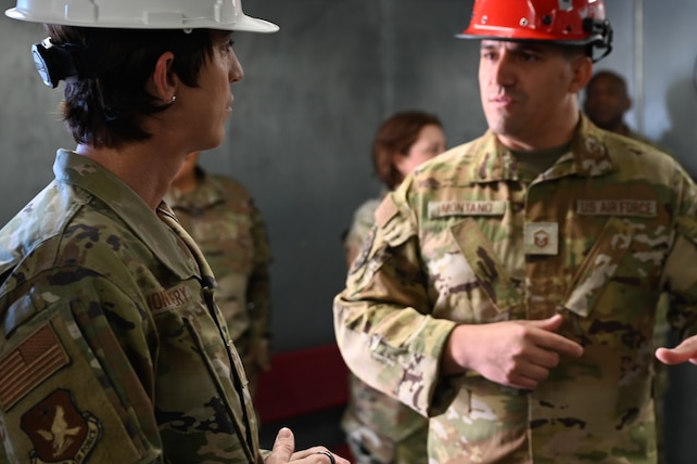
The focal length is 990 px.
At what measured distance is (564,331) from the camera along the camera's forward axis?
203 centimetres

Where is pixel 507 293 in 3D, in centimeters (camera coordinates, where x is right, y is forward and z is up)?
(33, 207, -13)

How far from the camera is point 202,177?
416 centimetres

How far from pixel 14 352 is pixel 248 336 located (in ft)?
10.3

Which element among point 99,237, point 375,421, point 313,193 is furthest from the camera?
point 313,193

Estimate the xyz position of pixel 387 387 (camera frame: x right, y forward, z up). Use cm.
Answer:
(8, 208, -33)

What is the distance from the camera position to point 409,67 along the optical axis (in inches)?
227

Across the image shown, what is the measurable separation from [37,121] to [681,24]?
292cm

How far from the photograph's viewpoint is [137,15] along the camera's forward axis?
1281 mm

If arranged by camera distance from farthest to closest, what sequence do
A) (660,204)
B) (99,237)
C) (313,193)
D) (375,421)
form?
(313,193)
(375,421)
(660,204)
(99,237)

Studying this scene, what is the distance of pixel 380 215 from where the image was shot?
2269mm

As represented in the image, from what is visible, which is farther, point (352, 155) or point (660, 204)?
point (352, 155)

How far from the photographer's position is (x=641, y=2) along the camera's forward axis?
473 centimetres

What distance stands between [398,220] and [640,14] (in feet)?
9.90

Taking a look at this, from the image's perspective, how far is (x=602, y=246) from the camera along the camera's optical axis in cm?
205

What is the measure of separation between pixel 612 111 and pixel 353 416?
6.25 ft

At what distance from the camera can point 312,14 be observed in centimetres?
534

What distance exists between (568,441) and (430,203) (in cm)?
59

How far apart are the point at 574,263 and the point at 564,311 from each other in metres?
0.10

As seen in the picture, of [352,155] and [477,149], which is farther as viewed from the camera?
[352,155]

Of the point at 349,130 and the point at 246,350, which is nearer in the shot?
the point at 246,350

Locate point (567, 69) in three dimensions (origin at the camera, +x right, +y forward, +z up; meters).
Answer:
(0.48, 2.17, 0.36)

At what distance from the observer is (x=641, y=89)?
15.6 ft
